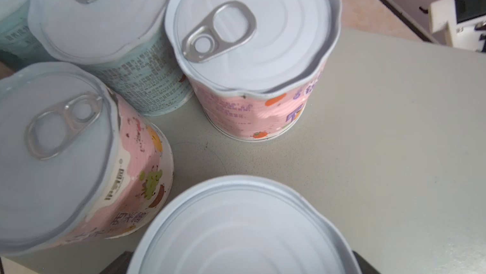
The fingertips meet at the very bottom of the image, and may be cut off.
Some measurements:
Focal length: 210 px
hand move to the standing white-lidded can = right 0 cm, up 3 cm, back 1 cm
